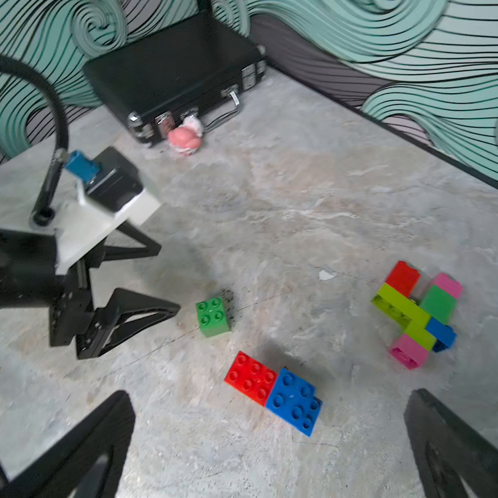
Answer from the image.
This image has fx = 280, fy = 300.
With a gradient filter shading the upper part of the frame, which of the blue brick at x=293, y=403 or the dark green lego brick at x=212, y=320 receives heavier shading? The dark green lego brick
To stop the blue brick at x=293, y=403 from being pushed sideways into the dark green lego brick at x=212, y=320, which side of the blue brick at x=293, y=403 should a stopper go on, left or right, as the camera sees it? Left
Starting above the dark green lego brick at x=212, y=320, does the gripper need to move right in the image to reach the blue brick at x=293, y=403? Yes
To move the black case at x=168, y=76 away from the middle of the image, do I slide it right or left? Left
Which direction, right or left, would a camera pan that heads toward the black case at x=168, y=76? Left
